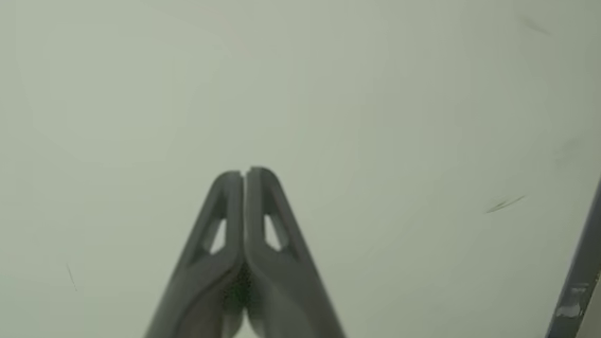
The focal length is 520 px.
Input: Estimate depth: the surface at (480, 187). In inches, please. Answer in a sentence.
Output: Judging by eye, the surface at (480, 187) is 34 inches from the camera.
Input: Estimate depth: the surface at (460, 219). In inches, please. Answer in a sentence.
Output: Judging by eye, the surface at (460, 219) is 35 inches from the camera.
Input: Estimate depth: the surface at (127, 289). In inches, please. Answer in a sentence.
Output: Judging by eye, the surface at (127, 289) is 35 inches from the camera.
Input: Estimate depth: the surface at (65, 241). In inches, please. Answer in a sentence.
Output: Judging by eye, the surface at (65, 241) is 33 inches from the camera.
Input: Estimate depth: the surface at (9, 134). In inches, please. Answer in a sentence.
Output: Judging by eye, the surface at (9, 134) is 29 inches from the camera.
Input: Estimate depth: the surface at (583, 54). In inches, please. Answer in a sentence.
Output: Judging by eye, the surface at (583, 54) is 31 inches from the camera.
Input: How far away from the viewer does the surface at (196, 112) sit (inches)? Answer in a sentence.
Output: The range from the camera to the surface at (196, 112) is 30 inches.
